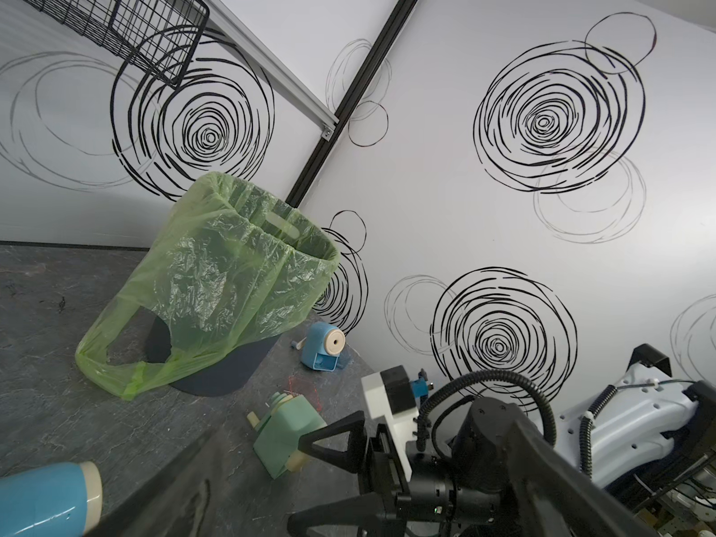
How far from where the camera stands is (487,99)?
2.334 feet

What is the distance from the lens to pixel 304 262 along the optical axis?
0.354 metres

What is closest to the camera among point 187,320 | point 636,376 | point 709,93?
point 187,320

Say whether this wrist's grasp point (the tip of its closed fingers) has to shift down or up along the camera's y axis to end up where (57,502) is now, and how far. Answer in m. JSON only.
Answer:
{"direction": "down", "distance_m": 0.093}

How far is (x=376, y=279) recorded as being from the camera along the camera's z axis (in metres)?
0.822

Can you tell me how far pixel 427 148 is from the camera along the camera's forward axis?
76.6 centimetres

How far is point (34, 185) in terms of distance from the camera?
449 mm

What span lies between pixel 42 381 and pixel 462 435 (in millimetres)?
437

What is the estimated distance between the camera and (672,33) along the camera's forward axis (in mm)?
581

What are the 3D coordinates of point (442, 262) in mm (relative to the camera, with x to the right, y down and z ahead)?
(215, -14, 751)

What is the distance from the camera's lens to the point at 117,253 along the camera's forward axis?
54.9cm

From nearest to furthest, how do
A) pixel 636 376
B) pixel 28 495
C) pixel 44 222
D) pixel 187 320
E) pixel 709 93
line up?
pixel 28 495
pixel 187 320
pixel 636 376
pixel 44 222
pixel 709 93

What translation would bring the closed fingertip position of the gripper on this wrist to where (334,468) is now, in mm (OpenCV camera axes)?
(-38, 233, 360)

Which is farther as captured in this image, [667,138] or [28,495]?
[667,138]

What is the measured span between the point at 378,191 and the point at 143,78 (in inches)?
20.66

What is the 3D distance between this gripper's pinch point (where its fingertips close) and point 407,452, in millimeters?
238

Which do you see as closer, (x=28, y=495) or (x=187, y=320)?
(x=28, y=495)

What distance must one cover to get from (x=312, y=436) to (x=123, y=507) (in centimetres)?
31.0

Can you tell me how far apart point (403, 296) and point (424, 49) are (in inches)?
23.55

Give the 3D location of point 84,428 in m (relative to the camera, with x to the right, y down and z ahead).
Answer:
(-0.280, 0.154, 0.312)

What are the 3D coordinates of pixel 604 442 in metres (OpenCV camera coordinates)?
(0.269, 0.177, 0.318)

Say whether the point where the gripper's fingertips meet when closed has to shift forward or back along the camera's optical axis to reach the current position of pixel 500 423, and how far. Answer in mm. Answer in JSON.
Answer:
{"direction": "forward", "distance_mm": 178}

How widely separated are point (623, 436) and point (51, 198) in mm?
824

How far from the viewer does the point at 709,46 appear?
0.560 meters

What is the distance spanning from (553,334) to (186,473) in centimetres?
76.0

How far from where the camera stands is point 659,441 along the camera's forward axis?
0.343m

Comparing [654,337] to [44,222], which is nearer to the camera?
[44,222]
